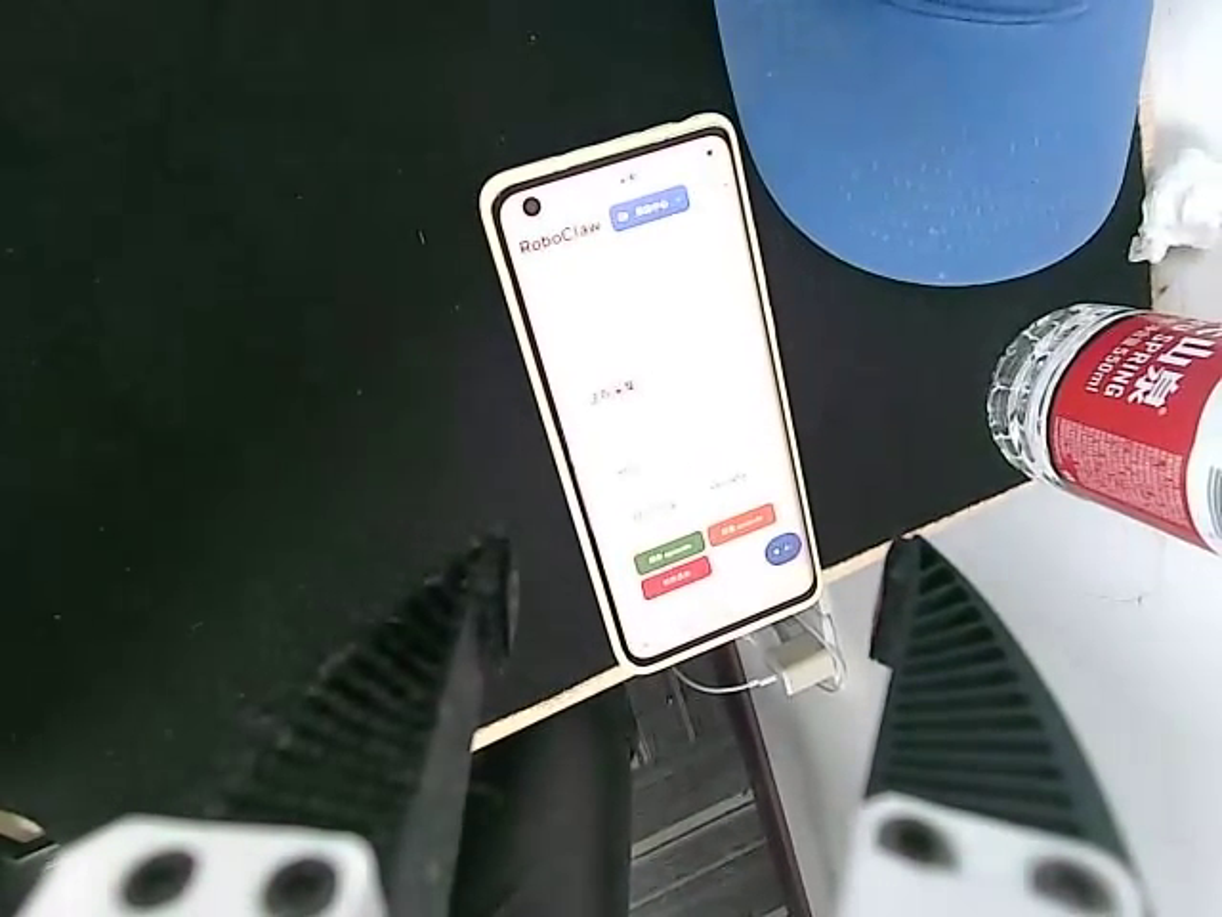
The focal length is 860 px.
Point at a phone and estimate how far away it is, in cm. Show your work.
Position in the image: (650, 383)
Endpoints: (599, 145), (742, 635)
Span in the image = sqrt((742 - 599)^2 + (635 - 145)^2) = 510 px
True span ≈ 16.5 cm
Depth = focal length * true span / span in the image = 860 * 16.5 / 510 = 27.8 cm
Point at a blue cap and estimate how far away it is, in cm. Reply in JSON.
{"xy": [936, 113], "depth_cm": 23.7}
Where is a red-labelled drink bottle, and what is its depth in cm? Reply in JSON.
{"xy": [1129, 411], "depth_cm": 25.3}
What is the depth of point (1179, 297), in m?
0.330
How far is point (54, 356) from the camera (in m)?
0.218
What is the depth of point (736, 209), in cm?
25.7
